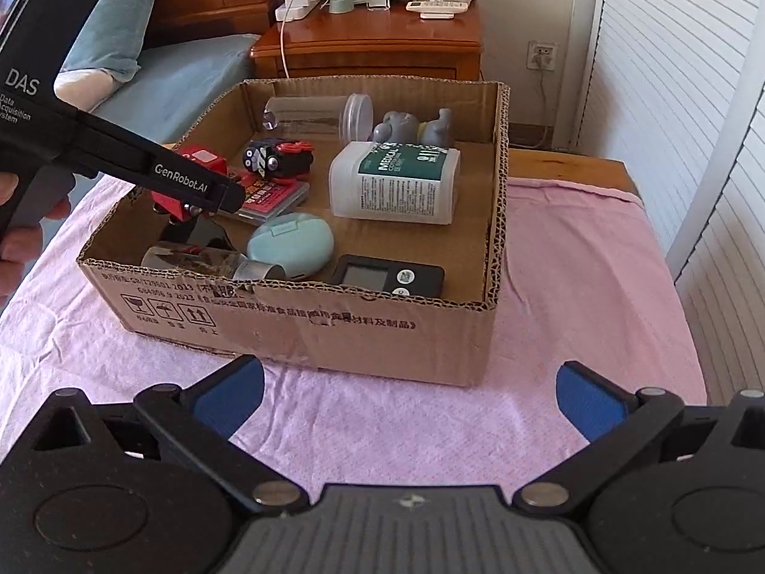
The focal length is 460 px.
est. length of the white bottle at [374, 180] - 3.3 in.
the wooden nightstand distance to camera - 32.3 in.
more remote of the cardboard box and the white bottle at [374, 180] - The white bottle.
